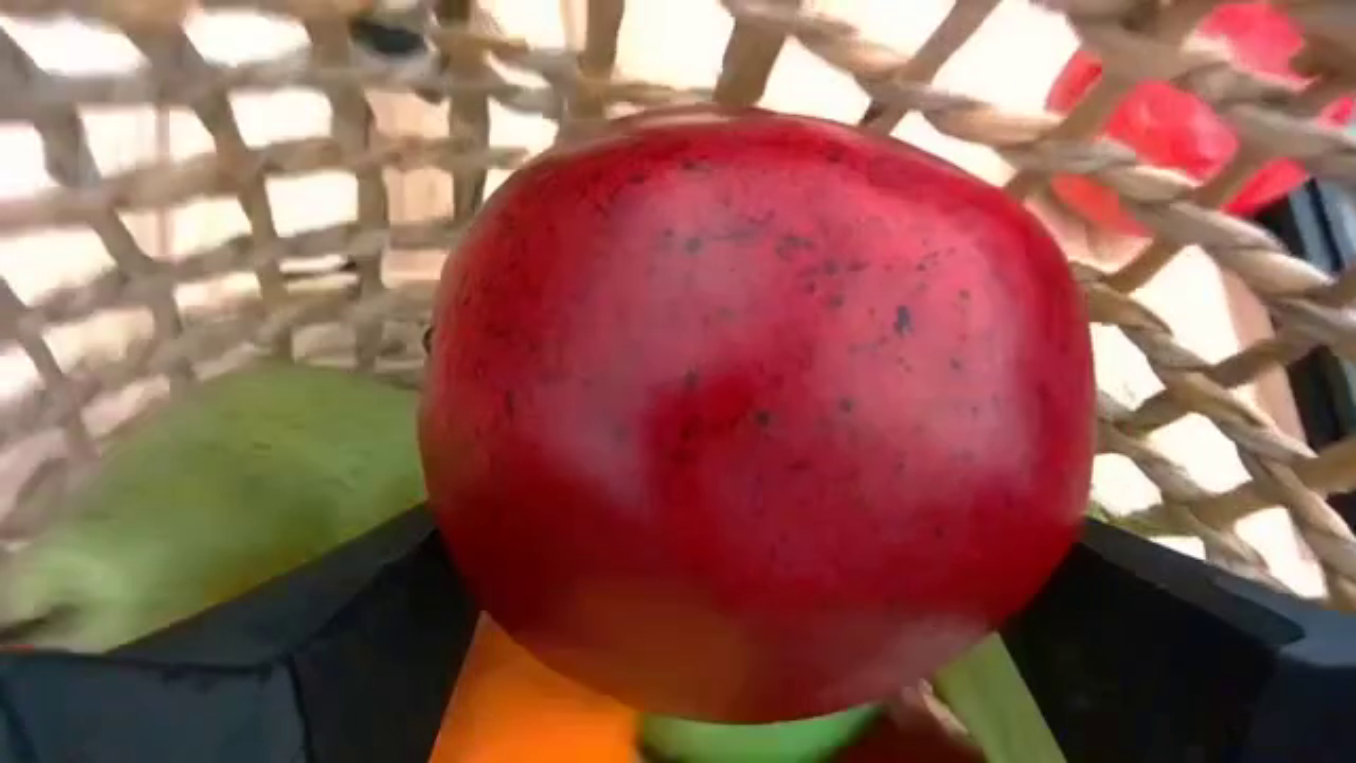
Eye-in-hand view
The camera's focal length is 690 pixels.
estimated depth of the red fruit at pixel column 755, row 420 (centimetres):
6
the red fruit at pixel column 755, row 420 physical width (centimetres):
7
